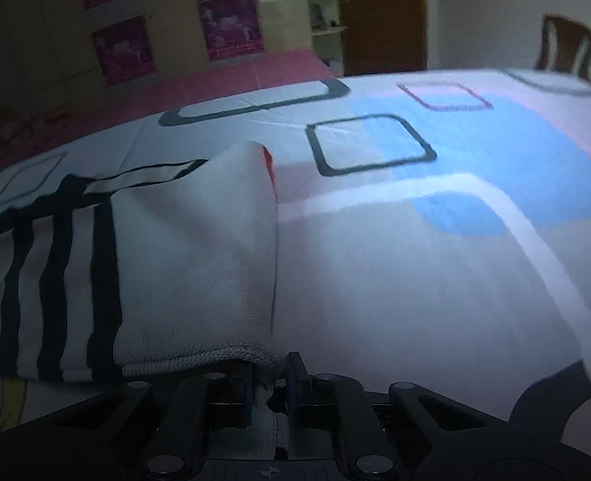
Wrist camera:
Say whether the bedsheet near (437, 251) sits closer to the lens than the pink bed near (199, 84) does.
yep

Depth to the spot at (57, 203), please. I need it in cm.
29.4 centimetres

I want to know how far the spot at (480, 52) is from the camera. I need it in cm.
226.3 centimetres

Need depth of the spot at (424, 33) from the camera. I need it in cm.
276.6 centimetres

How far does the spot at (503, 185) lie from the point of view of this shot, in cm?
25.9 centimetres

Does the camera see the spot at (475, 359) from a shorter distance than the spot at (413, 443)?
nope

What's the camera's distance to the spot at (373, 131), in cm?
34.7 centimetres

